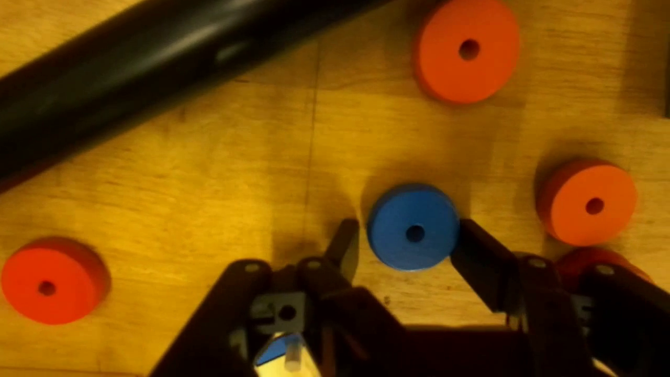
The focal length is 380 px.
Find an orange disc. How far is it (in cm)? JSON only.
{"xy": [466, 51], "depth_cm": 13.5}
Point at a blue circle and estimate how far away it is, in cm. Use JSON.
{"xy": [412, 224], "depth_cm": 15.2}
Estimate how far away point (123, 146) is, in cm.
14.7
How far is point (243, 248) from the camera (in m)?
0.162
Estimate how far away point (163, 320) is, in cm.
17.1
